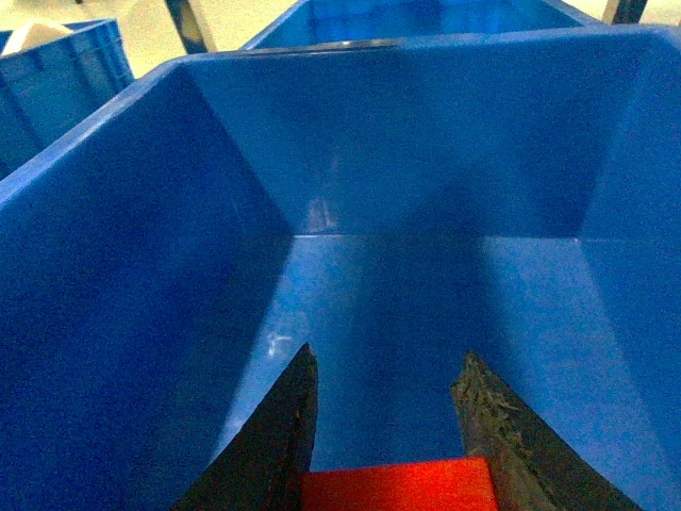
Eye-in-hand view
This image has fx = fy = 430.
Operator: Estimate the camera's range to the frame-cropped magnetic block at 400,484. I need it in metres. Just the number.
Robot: 0.071
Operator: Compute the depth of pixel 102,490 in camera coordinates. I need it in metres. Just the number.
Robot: 0.244
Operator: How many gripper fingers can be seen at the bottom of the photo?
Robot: Two gripper fingers can be seen.
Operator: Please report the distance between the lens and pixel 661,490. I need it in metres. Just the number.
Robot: 0.230
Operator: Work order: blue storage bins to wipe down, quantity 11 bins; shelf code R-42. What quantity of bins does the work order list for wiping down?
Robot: 11 bins
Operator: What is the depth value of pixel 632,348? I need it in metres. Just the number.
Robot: 0.278
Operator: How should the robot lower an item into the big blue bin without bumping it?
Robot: Keep the item centred and clear of the side walls, then lower it slowly before letting go.
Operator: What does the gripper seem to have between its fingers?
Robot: It seems to have a red-orange object between its fingers, only partly in view.
